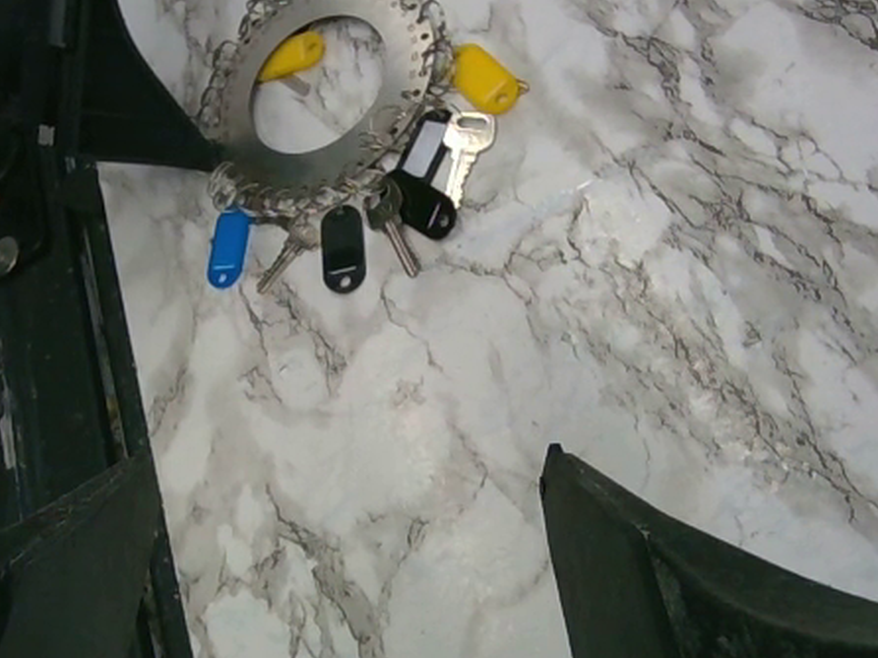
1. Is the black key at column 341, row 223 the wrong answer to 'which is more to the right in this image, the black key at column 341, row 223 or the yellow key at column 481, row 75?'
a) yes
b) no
a) yes
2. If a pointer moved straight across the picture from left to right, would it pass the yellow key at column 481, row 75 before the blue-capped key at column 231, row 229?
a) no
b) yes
a) no
